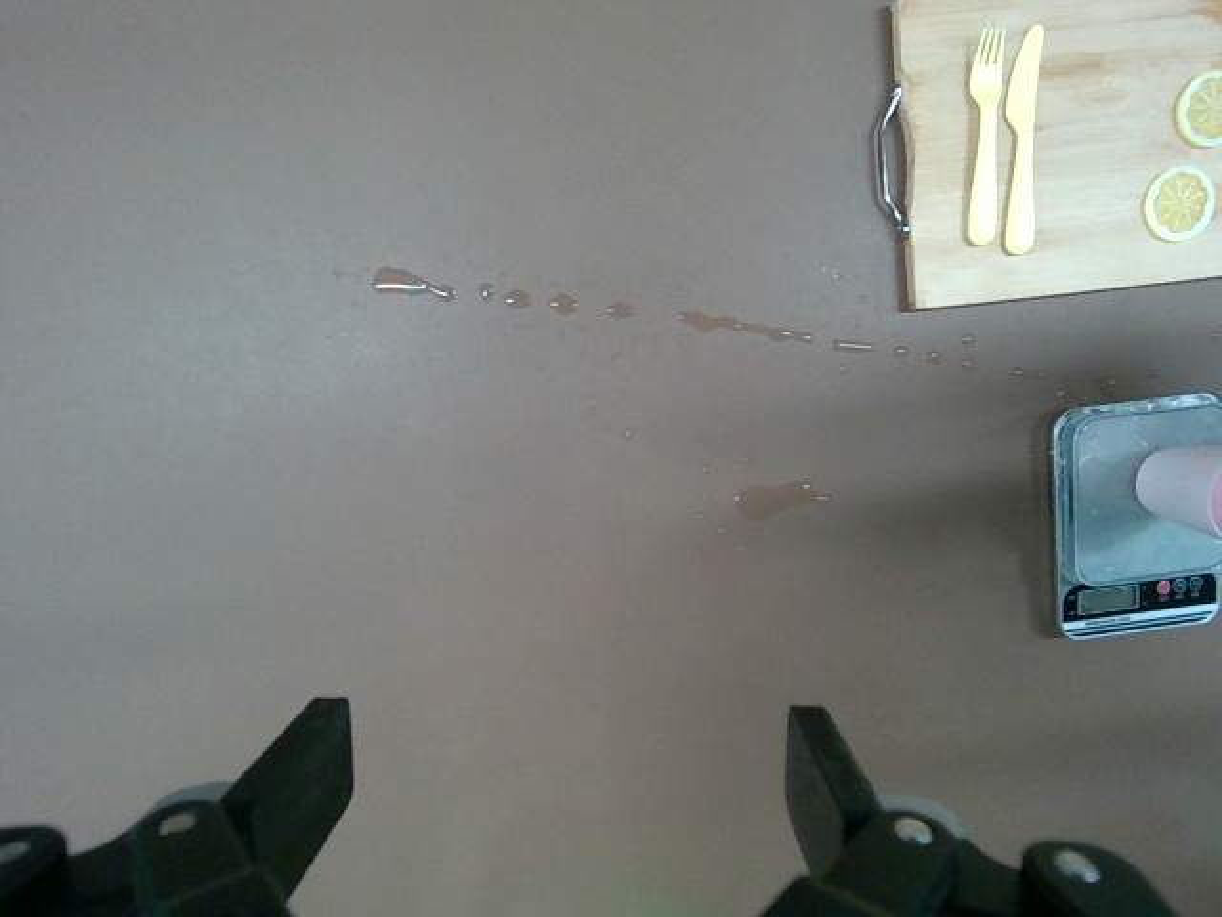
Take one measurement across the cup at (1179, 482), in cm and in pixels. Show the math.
True span ≈ 6.0 cm
Opposite edges: (1179, 447), (1179, 522)
Span in the image = 522 - 447 = 75 px
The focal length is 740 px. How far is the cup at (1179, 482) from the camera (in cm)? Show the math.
Distance = focal length × true span / span in the image = 740 × 6.0 / 75 = 59.2 cm
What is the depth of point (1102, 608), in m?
0.636
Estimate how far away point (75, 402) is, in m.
0.588
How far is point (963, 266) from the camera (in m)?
0.597
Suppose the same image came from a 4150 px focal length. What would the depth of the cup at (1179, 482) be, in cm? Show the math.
Distance = focal length × true span / span in the image = 4150 × 6.0 / 75 = 332.0 cm
